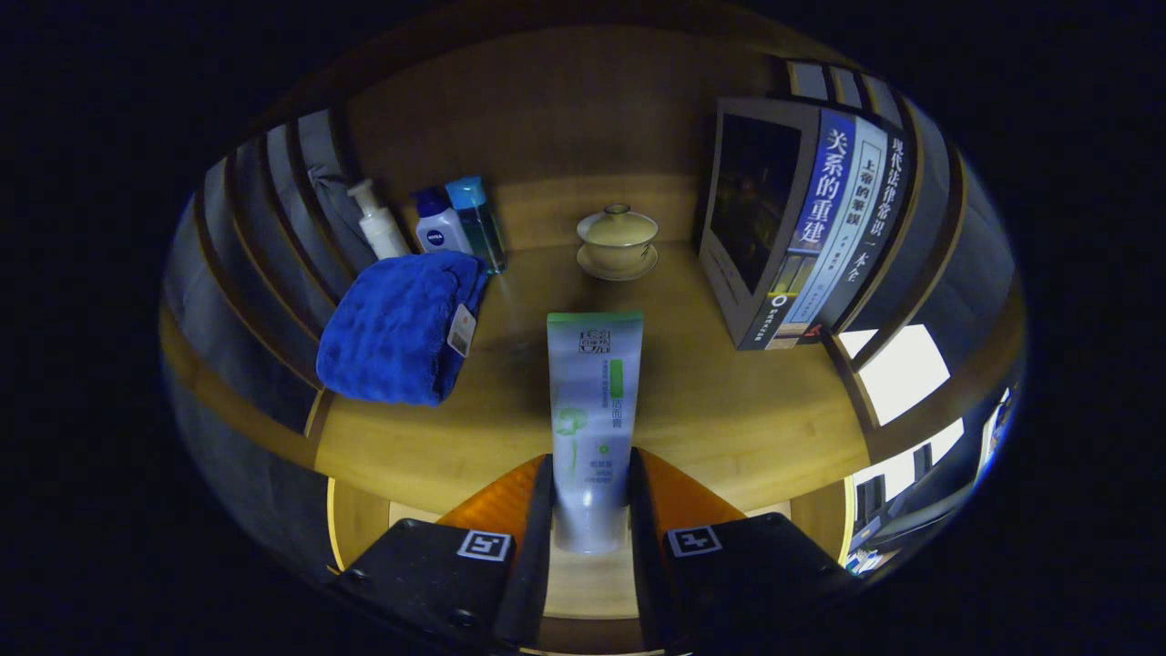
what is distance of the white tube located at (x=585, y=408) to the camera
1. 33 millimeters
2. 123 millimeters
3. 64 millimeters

2

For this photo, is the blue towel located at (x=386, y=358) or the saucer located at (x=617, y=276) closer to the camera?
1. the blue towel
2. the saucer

1

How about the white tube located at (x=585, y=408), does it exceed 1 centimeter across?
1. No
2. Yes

2

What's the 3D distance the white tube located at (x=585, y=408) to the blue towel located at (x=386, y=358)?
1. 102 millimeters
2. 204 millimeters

2

